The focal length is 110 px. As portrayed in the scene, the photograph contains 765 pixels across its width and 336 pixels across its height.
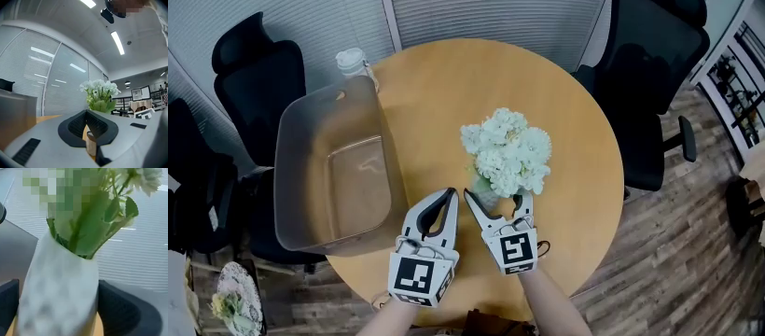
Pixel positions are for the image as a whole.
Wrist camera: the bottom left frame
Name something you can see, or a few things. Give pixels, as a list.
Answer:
- vase (56,320)

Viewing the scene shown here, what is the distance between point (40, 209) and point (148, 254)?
3.693 feet

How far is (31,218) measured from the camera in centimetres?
101.9

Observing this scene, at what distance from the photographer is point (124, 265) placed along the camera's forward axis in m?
0.88

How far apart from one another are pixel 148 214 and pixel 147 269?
0.47 m

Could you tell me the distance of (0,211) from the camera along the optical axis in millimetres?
79

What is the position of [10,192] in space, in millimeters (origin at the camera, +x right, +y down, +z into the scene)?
(-1021, -814, 1098)

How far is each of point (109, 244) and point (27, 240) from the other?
0.71 m

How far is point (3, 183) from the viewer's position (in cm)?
115.3

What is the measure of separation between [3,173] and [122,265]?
90.52 inches

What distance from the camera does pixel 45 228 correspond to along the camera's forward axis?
38.99 inches

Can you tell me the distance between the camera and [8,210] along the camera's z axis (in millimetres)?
1062

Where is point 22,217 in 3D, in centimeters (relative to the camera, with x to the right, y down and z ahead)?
(-69.3, -38.1, 103.0)

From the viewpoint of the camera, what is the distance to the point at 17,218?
3.396ft

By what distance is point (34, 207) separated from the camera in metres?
1.03
